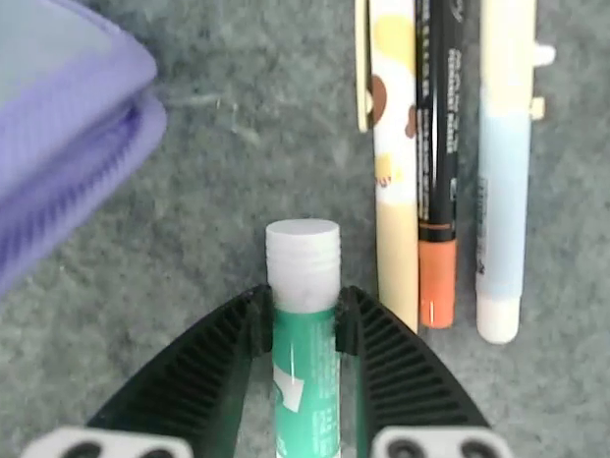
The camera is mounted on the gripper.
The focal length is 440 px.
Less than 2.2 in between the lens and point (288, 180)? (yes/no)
no
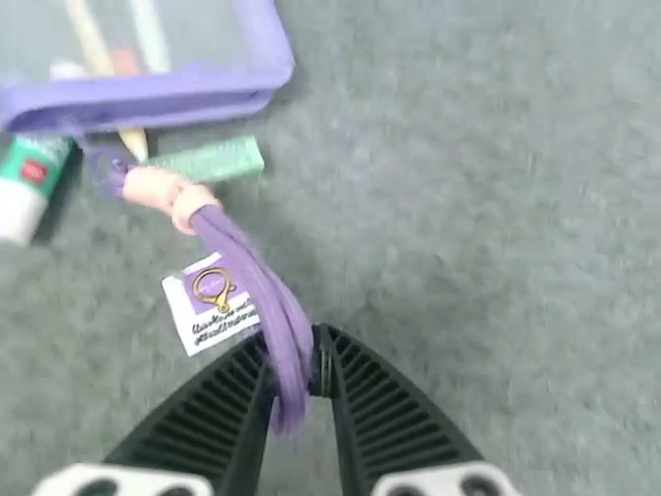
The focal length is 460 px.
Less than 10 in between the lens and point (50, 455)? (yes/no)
yes
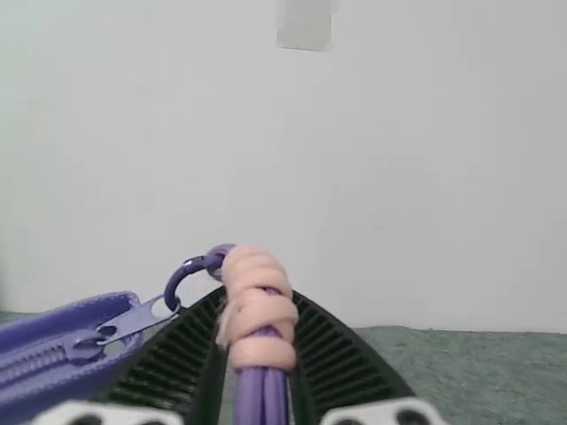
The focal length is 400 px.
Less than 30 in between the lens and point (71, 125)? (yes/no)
yes
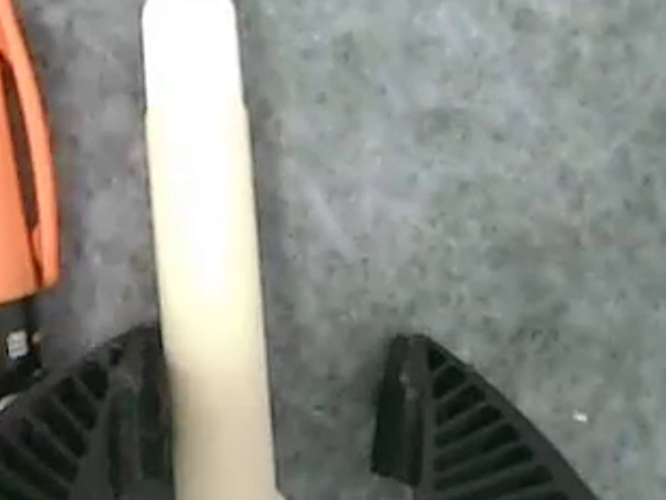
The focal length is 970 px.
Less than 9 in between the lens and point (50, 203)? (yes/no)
yes
